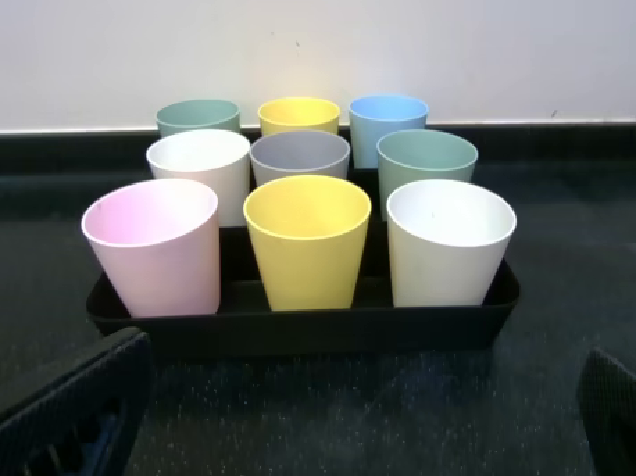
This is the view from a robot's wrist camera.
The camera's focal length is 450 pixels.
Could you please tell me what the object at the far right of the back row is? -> A light blue cup
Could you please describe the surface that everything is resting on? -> Everything is resting on a dark, speckled surface in front of a pale wall.
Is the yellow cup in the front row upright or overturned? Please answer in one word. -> Upright
The pink cup at (154, 247): how wide? -> 6.9 centimetres or so.
Roughly how far is the tray at (311, 329) from the pink cup at (154, 247) in the actual scene? -> About 9.9 centimetres, straight-line.
